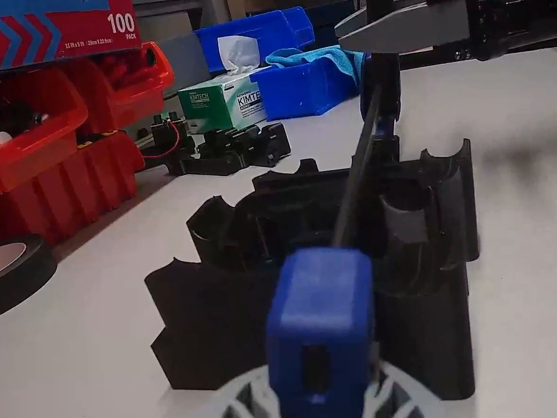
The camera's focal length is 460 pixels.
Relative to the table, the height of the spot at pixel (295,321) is 3.0 in.
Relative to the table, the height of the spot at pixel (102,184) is 1.3 in.
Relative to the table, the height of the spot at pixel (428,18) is 4.8 in.
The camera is 5.4 in above the table.
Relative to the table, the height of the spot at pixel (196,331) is 1.2 in.
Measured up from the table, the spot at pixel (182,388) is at 0.0 in.
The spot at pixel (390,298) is 1.9 in above the table.
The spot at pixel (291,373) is 2.5 in above the table.
